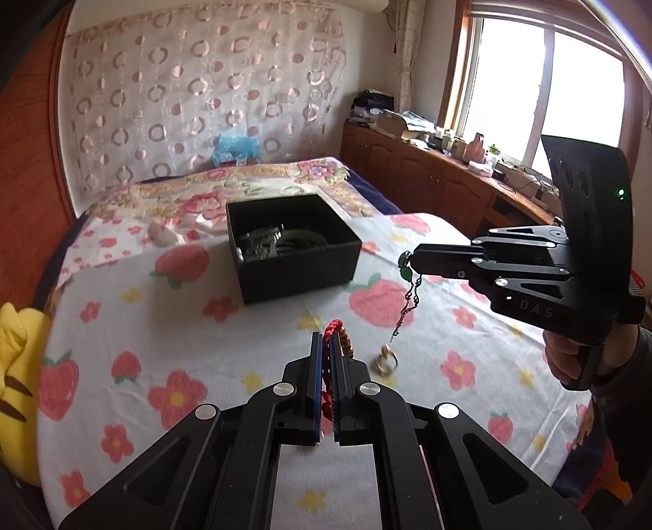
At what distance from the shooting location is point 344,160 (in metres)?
2.180

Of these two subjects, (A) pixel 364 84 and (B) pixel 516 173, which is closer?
(B) pixel 516 173

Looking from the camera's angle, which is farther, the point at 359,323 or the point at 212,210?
the point at 212,210

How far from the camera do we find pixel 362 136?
186.0 centimetres

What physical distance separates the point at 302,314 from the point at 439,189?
1457 mm

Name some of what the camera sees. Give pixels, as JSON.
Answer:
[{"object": "blown-out window", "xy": [542, 86]}]

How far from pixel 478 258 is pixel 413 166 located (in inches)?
64.03

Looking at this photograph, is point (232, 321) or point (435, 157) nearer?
point (232, 321)

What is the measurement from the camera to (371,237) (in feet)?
1.228

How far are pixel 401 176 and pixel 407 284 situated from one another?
5.141ft

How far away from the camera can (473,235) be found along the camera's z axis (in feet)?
4.068

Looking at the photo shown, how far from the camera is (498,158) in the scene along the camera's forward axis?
4.088 ft

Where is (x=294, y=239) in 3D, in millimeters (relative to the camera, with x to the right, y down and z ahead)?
(-40, -47, 311)

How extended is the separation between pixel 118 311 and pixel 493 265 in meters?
0.346

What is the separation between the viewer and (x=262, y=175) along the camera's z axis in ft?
4.006

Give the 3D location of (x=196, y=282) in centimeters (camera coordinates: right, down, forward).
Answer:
(-14.8, 0.6, 25.9)

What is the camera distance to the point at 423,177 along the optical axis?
4.772 ft

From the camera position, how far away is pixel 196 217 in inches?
30.81
